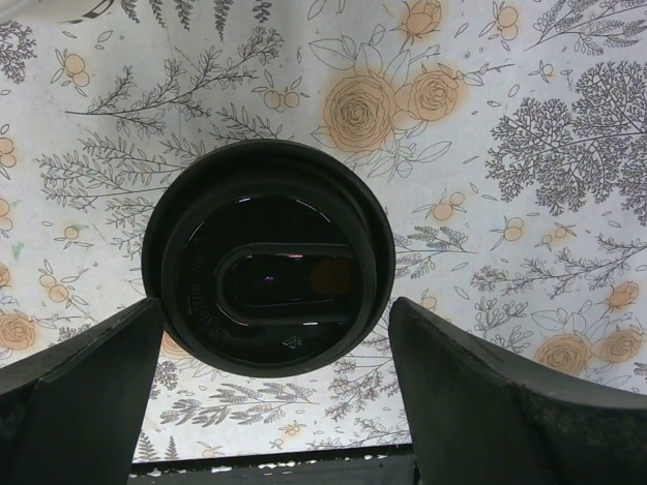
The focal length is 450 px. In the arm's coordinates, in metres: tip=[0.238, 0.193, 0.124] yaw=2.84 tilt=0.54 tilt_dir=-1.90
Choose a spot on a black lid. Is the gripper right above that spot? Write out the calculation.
Black lid: pixel (267, 253)
Spot straight below the gripper: (274, 308)
Offset right in the image ≈ -0.002 m
Offset up in the image ≈ 0.020 m
Image right, in the arm's axes = (cos(yaw), sin(yaw)) = (cos(2.84), sin(2.84)) = (-0.955, 0.297)
Image up, in the arm's axes = (-sin(yaw), cos(yaw)) = (-0.297, -0.955)
Move = offset right × image right + offset up × image up = -0.002 × (-0.955, 0.297) + 0.020 × (-0.297, -0.955) = (-0.004, -0.020) m
New position = tip + move = (0.238, 0.193) + (-0.004, -0.020) = (0.234, 0.173) m
Distance to move = √((-0.004)² + (-0.020)²) = 0.02040 m
Lined up (within 0.02 m)? 0.02040 ≥ 0.02, so no
